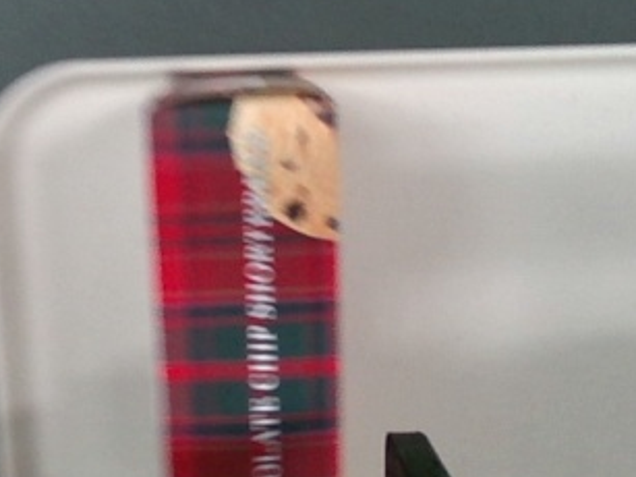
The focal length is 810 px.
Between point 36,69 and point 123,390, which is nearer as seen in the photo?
point 36,69

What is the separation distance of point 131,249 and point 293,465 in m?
0.093

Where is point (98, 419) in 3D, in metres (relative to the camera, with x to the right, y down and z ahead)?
(-0.067, 0.055, 0.242)

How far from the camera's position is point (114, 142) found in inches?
8.83

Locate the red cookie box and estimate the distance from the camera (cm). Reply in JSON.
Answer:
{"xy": [247, 380], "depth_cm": 15.9}

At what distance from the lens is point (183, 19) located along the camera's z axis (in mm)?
222

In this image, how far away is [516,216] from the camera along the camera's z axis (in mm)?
246

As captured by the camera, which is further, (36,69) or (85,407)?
(85,407)

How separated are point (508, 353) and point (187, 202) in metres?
0.140

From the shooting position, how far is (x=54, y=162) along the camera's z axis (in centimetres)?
22.3

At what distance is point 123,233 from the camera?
0.757 ft

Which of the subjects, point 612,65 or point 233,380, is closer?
point 233,380

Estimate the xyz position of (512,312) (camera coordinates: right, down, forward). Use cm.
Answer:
(5.7, 2.1, 25.3)

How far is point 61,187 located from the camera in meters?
0.225

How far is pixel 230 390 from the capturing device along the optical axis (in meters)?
0.160

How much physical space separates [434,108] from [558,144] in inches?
1.50

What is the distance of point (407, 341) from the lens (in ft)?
0.820

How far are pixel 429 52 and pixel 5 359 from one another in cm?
15.4

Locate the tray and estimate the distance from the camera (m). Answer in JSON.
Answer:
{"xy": [614, 295], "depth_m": 0.256}
